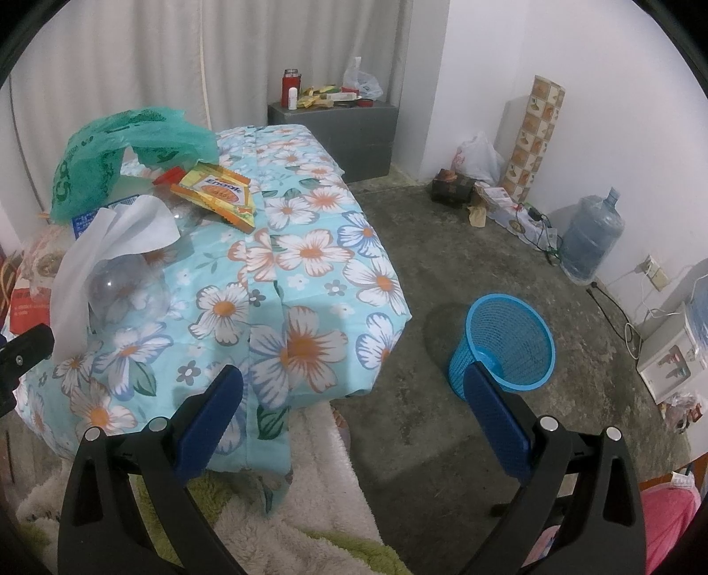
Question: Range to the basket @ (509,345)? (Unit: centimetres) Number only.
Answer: 66

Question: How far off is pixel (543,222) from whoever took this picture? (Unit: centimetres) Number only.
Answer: 108

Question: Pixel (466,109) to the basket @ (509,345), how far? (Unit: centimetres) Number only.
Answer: 119

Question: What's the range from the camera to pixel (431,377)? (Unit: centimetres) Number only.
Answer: 69

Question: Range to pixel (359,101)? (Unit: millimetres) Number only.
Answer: 1032

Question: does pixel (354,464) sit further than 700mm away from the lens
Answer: No.

